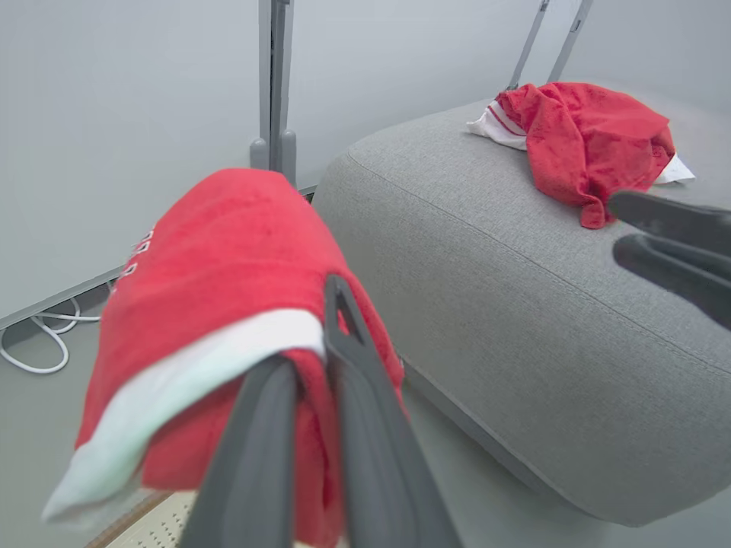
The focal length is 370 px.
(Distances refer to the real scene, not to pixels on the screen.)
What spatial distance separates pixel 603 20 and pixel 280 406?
1614 millimetres

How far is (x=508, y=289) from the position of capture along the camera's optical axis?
39.2 cm

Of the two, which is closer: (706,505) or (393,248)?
(393,248)

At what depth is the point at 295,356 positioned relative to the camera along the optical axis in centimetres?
7.3

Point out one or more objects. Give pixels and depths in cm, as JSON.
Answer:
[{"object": "grey seat", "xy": [524, 290], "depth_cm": 38.4}]

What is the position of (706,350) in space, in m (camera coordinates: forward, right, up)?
(0.326, 0.281, -0.063)

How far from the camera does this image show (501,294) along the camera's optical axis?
15.59 inches

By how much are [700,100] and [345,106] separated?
3.463 ft

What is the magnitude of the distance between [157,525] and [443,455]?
0.391 metres

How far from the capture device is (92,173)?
504mm

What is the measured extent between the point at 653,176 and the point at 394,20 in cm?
65.6

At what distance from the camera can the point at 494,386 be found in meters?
0.437

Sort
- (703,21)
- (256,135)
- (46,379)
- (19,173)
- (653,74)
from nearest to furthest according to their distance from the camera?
(19,173), (46,379), (256,135), (703,21), (653,74)

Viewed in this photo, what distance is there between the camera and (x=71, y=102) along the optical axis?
0.436m

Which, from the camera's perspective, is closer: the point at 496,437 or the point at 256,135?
the point at 496,437

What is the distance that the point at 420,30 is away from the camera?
88.9cm

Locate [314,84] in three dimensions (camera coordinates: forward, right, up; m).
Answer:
(0.748, -0.104, 0.394)

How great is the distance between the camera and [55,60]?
39.9 centimetres
